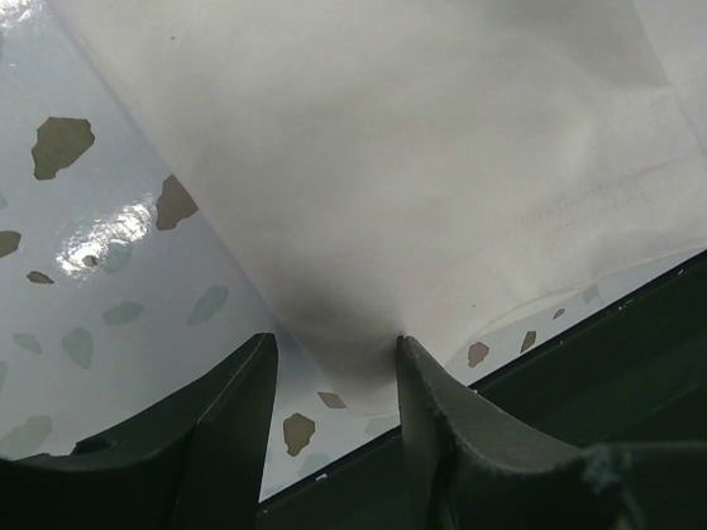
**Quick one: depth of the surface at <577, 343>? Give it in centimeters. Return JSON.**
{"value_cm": 18.8}

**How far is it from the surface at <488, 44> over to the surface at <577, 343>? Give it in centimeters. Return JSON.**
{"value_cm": 11.7}

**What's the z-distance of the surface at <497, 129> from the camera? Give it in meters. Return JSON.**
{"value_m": 0.143}

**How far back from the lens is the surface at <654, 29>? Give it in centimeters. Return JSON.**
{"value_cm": 14.0}

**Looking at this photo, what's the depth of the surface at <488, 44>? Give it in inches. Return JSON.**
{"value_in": 5.2}

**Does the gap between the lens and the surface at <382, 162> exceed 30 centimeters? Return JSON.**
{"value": false}

